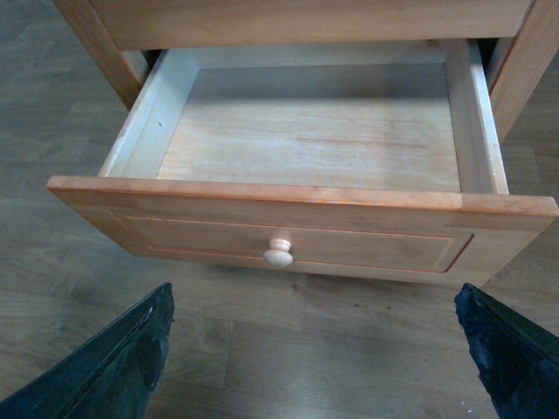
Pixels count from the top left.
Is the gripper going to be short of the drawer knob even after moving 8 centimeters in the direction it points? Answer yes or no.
Yes.
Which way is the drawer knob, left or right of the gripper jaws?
left
